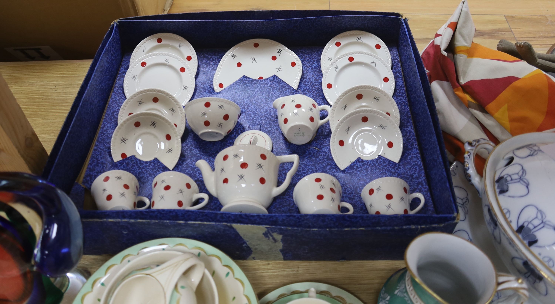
How far does the white teapot with red dots located at (246, 178) lie from the point of view of this shot? (Unit: cm) No need to be exact. approximately 50 centimeters
Work out how far the teapot spout is from the camera's viewpoint. (Unit: cm) No need to be exact. approximately 53 centimeters
what depth is point (122, 140) at
(Unit: cm) No need to be exact. approximately 59 centimeters
